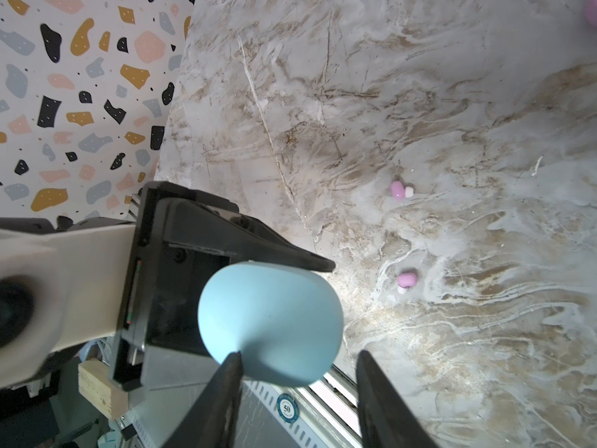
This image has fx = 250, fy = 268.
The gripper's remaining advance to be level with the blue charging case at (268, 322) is 0.3in.
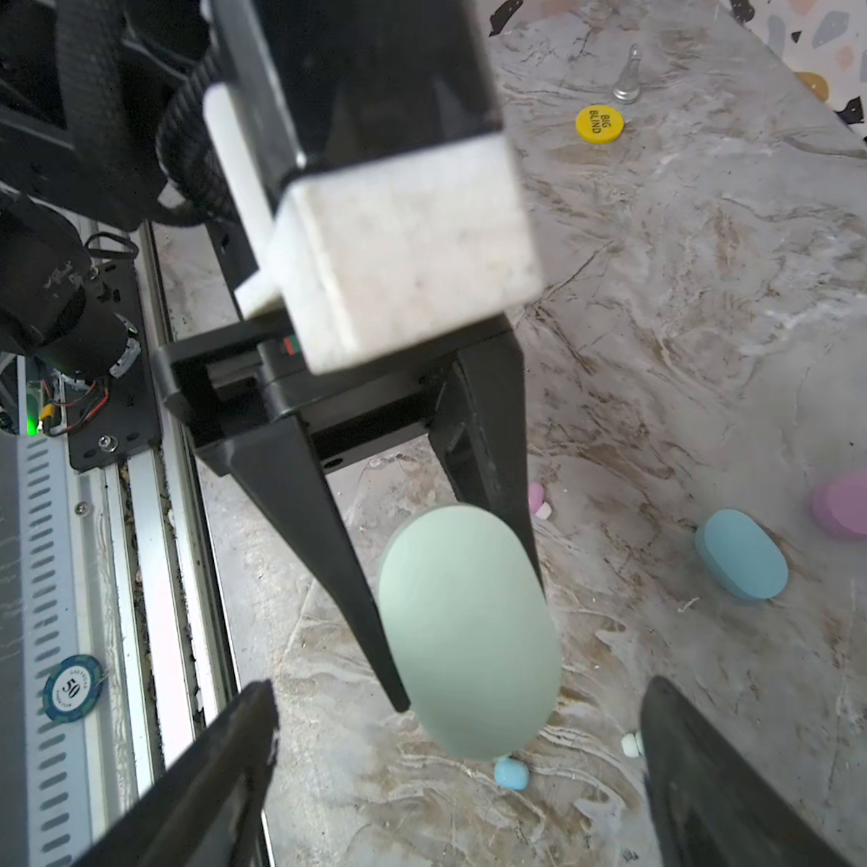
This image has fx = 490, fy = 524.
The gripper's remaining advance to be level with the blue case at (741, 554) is 7.6in.
